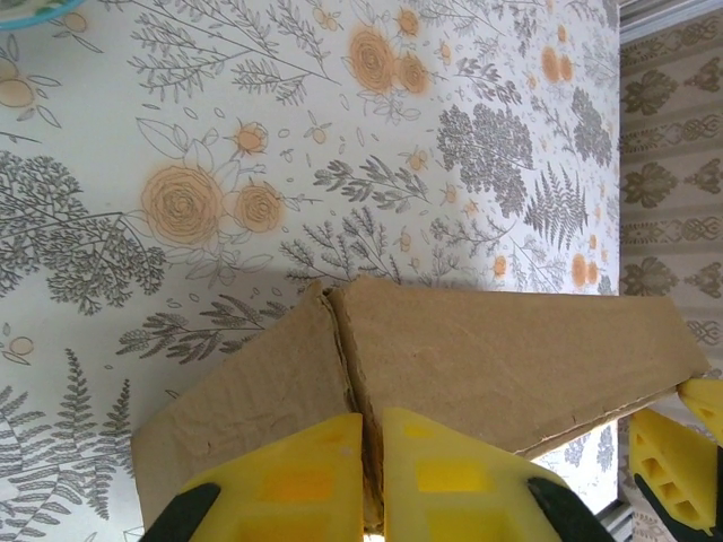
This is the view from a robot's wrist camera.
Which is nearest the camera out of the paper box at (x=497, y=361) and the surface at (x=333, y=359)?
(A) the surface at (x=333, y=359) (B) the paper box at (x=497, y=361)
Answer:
A
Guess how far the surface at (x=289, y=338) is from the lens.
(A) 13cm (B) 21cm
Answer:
A
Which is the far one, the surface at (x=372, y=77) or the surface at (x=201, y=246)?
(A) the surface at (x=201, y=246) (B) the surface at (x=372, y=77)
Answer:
B
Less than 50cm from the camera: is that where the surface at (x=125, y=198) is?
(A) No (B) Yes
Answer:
B
